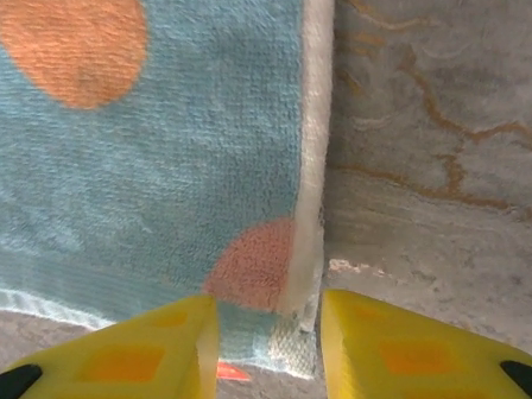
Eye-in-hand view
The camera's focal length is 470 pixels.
**Question:** To reach the towel at pixel 145,151, which vertical direction in the picture must the small red scrap at pixel 230,372 travel?
**Answer:** up

**Question:** Determine whether the gripper lies to the right or left of the small red scrap at pixel 230,372 in image coordinates.
**Answer:** right

**Question:** In the photo, is the small red scrap at pixel 230,372 further right or further left than the towel at pixel 145,151?
**Answer:** right

